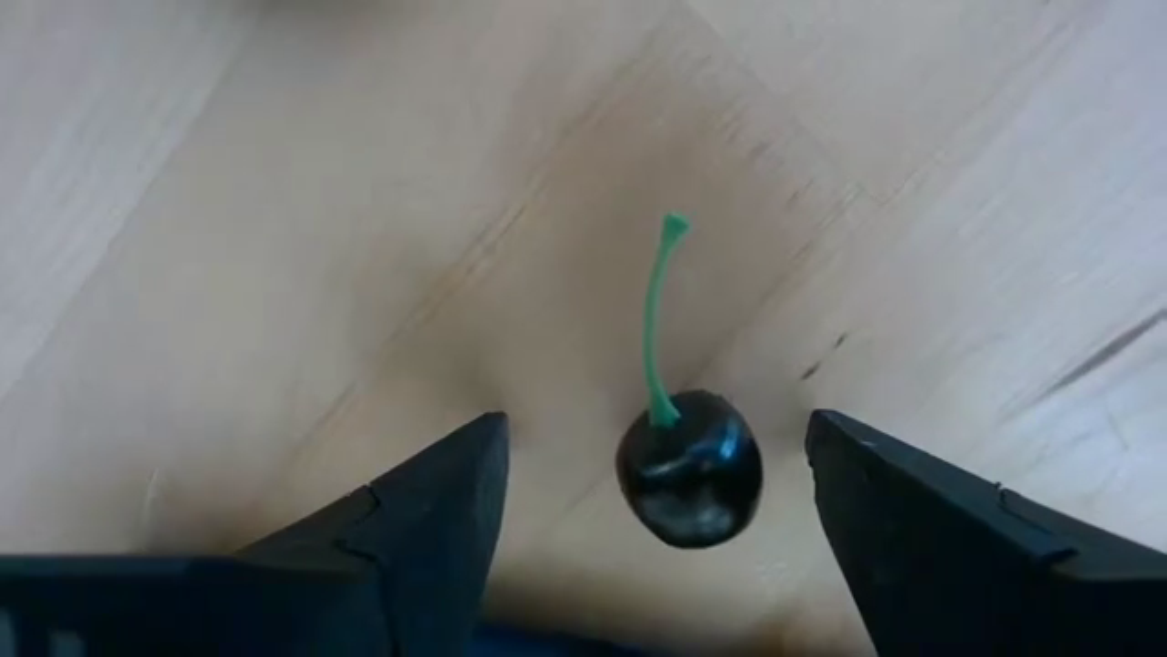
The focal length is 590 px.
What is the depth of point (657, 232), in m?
0.098
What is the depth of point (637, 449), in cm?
9.9
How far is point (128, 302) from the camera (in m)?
0.098
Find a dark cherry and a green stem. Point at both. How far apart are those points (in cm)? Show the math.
Dark cherry: at (686, 464), depth ≈ 9.2 cm
Green stem: at (662, 411), depth ≈ 9.9 cm
Offset in the image plane ≈ 0.8 cm
Depth offset = 9.9 - 9.2 = 0.7 cm
Distance = √(offset in the image plane² + depth offset²) = √(0.8² + 0.7²) = 1.1 cm
